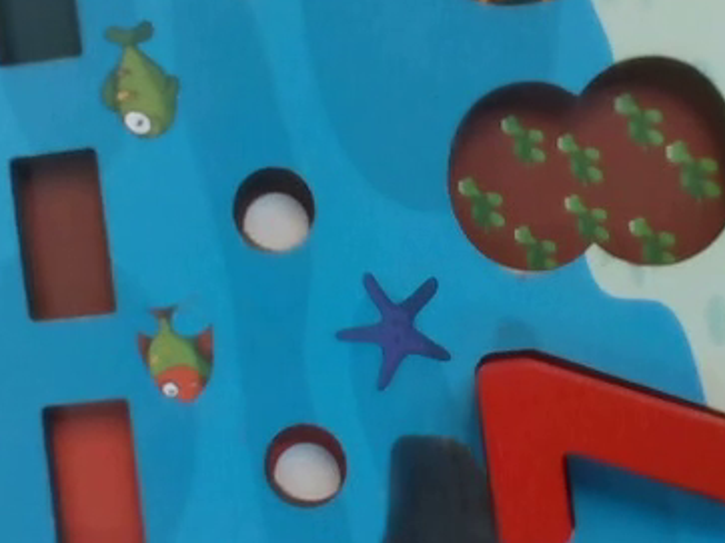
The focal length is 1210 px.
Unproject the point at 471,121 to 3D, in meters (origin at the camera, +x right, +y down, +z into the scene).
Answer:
(0.015, -0.021, 0.173)

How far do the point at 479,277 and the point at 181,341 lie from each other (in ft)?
0.14

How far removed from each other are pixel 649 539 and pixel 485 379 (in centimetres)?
3.2

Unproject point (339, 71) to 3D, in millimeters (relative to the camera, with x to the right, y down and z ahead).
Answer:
(-3, -28, 172)

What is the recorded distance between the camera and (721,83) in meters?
0.17

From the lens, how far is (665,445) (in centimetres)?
16.3

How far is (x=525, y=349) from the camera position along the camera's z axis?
0.17 m

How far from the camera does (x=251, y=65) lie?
0.17m

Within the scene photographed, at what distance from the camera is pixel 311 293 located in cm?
17.3

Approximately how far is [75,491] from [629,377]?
0.269ft

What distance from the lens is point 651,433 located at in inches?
6.43

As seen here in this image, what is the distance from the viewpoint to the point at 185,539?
17.6 cm

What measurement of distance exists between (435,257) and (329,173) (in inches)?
0.75

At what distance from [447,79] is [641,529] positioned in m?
0.07

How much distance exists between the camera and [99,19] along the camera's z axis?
0.17 metres

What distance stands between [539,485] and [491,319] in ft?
0.08

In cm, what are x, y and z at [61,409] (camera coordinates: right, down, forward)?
(-4.5, 2.1, 17.9)

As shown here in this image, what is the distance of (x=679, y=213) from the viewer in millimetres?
172
